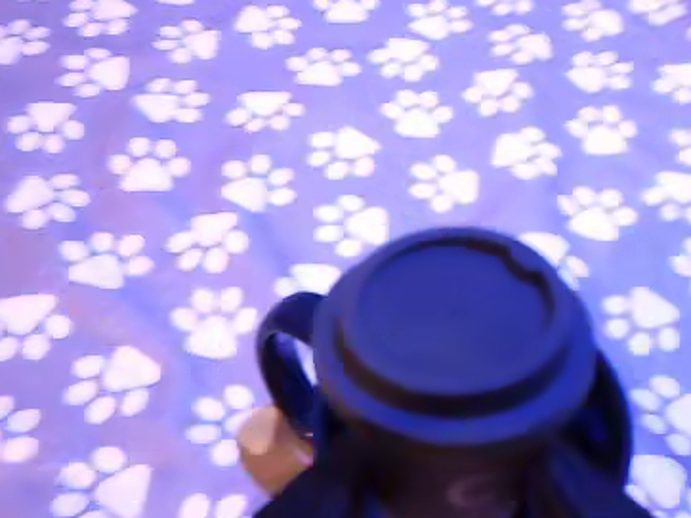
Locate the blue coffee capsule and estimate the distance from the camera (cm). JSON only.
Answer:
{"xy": [453, 323], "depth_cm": 10.3}

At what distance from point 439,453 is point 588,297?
10.58 inches

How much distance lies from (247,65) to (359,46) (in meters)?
0.058

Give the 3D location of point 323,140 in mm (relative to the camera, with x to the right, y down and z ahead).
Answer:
(-10, -55, 401)

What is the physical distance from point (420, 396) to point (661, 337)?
27.0 cm

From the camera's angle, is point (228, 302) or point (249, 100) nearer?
point (228, 302)

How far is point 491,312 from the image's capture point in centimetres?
10.4

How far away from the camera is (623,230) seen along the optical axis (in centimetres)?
37.0

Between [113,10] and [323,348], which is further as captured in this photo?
[113,10]

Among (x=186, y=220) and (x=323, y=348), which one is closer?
(x=323, y=348)

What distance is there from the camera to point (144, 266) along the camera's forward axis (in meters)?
0.358

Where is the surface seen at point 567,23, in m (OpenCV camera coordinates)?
(0.118, -0.125, 0.453)

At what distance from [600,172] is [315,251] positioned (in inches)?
5.40

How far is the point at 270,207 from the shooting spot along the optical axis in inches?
14.84

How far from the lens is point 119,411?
0.319 m

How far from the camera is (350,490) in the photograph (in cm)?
10.7

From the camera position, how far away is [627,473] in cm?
21.2

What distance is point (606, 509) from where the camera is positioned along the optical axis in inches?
3.79
